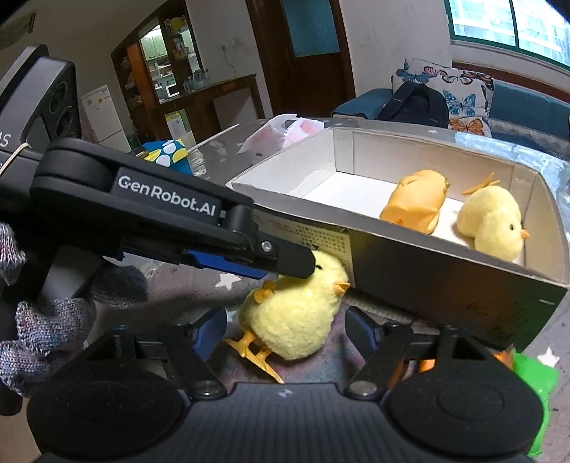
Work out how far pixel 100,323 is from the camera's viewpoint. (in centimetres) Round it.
23
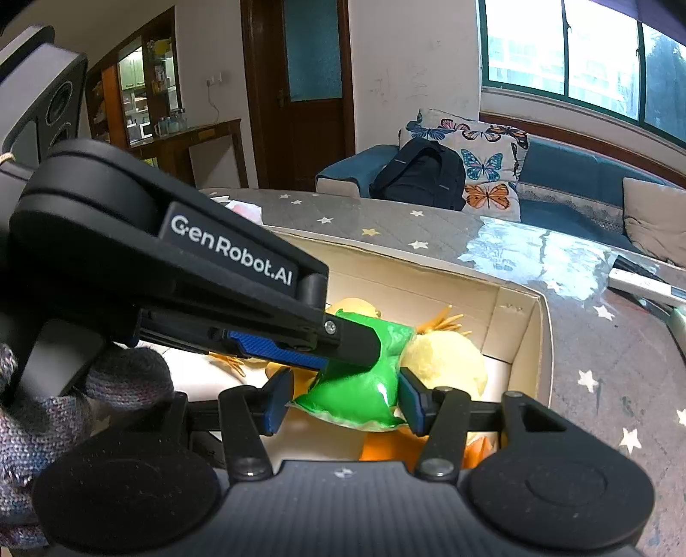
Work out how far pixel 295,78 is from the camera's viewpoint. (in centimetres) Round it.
208
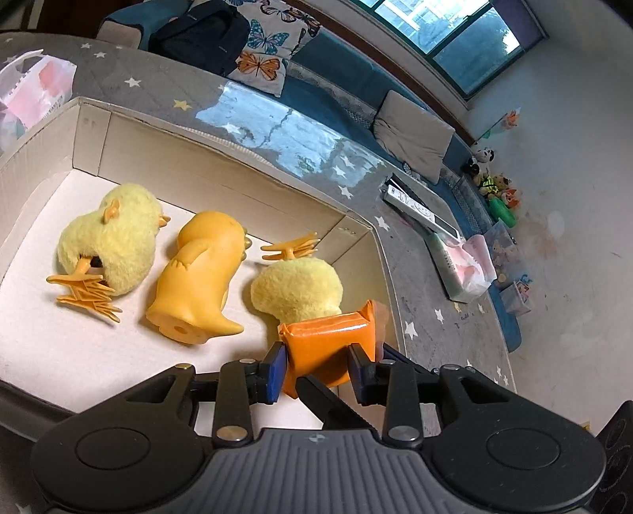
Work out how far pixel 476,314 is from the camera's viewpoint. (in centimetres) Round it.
49
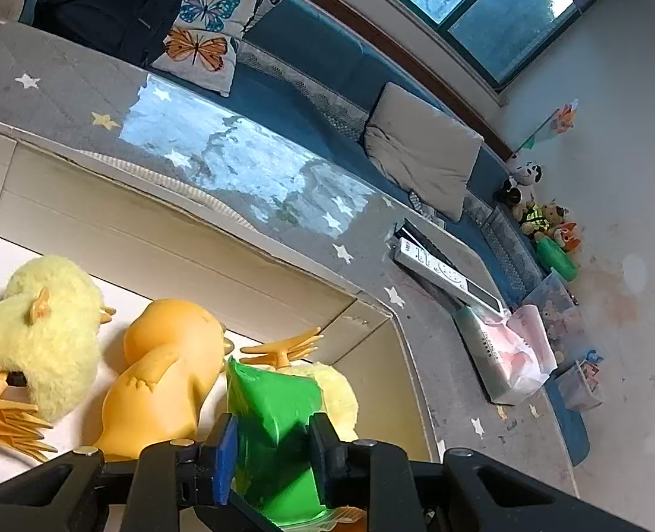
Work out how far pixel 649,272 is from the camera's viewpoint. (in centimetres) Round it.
175
